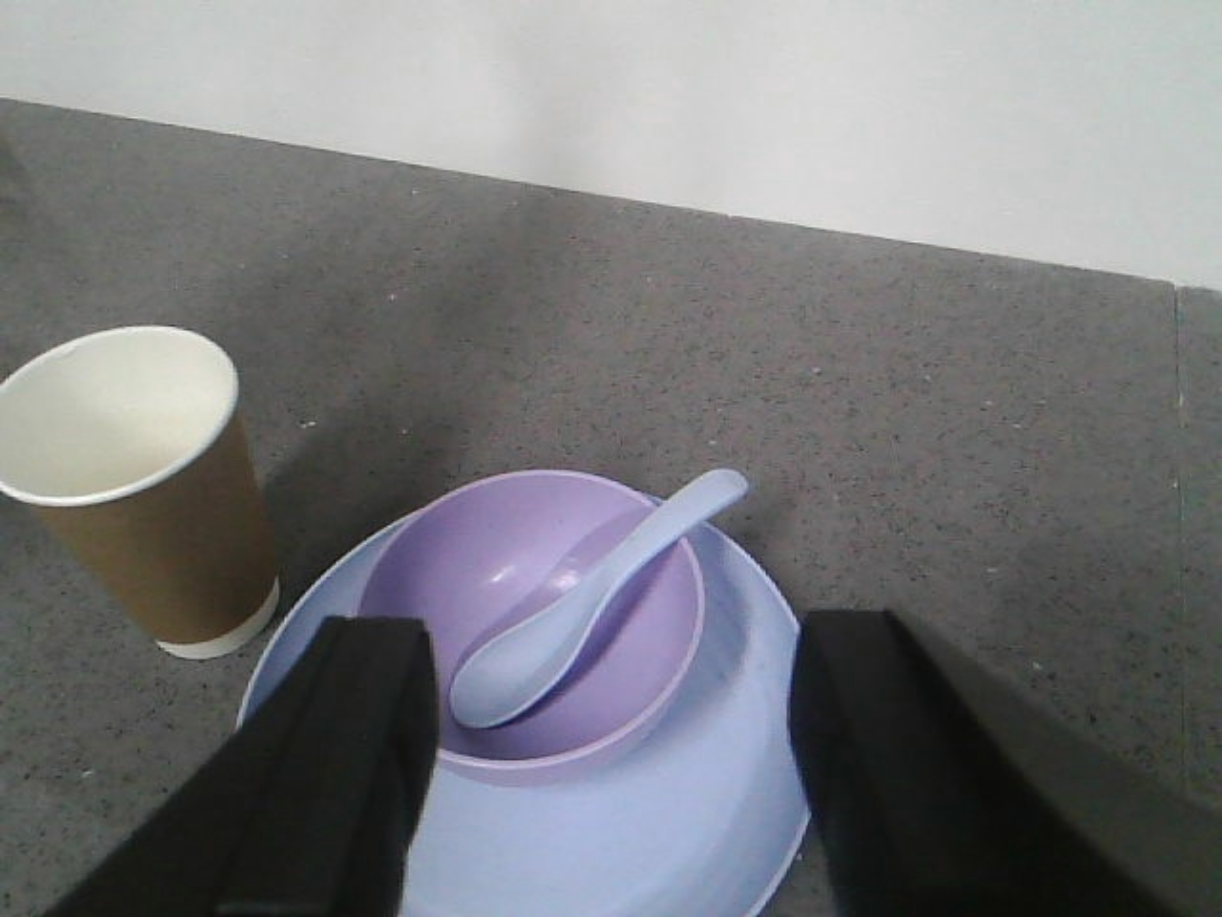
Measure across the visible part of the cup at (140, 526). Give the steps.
Physical size ≈ 14.1 cm
Endpoints: (97, 332), (168, 653)
Size in pixels = sqrt((168 - 97)^2 + (653 - 332)^2) = 329 px
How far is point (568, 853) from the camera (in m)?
0.346
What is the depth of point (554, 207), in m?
0.674
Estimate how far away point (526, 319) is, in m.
0.583
